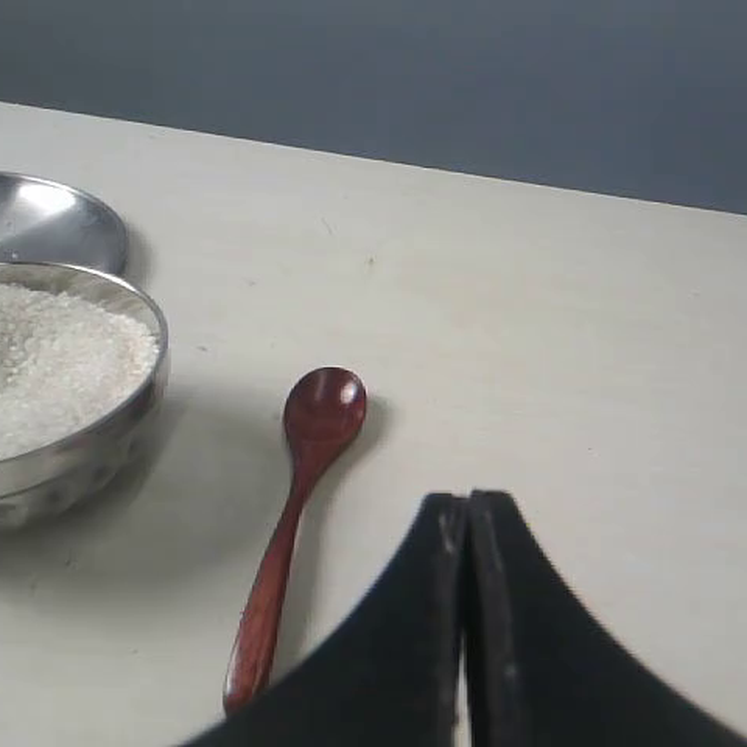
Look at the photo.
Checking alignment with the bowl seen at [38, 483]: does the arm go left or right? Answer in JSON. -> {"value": "left"}
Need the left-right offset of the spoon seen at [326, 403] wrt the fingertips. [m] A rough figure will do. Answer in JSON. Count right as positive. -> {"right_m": -0.07}
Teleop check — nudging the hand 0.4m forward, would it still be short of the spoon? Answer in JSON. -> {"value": false}
